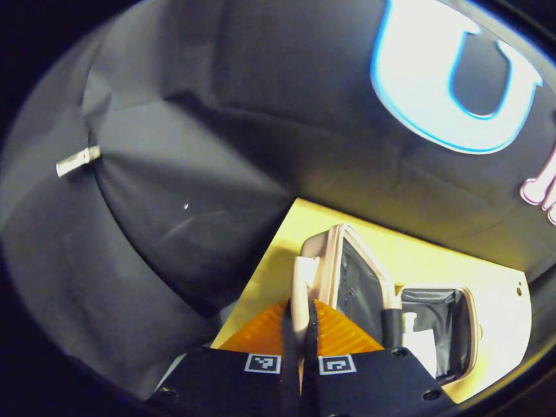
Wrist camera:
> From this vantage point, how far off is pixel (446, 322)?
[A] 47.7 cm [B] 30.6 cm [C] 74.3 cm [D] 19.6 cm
[B] 30.6 cm
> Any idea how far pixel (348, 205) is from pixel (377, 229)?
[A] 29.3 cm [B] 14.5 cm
[B] 14.5 cm
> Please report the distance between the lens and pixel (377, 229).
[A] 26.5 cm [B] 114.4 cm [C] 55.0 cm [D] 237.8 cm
[C] 55.0 cm
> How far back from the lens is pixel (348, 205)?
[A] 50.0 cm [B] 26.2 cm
[A] 50.0 cm
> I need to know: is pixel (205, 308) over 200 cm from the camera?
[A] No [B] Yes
[A] No
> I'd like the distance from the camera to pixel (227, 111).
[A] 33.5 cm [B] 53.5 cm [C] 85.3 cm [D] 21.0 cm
[A] 33.5 cm
